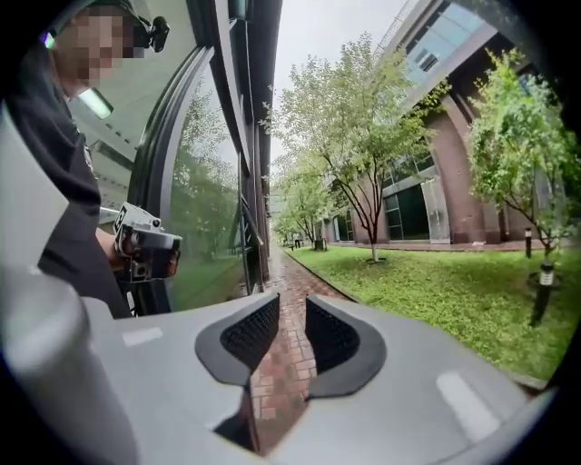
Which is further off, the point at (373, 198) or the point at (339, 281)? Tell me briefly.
The point at (373, 198).
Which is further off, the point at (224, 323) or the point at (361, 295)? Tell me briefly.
The point at (361, 295).
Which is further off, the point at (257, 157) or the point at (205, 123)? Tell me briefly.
The point at (257, 157).
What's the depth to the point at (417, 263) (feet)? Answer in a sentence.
The depth is 8 ft.
